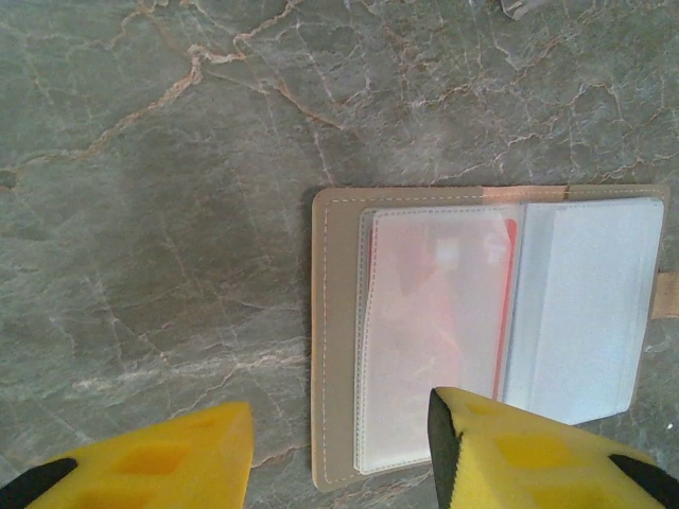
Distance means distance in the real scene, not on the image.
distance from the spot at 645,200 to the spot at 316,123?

0.134 m

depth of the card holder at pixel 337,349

0.134 m

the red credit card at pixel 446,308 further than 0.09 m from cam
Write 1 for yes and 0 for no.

1

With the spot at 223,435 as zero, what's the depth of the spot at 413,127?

0.061 m

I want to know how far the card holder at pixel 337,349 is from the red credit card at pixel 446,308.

0.039 m

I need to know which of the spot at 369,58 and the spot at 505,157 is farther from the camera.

the spot at 505,157

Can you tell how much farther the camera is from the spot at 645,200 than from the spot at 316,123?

0.038 m

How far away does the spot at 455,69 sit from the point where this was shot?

0.135 m

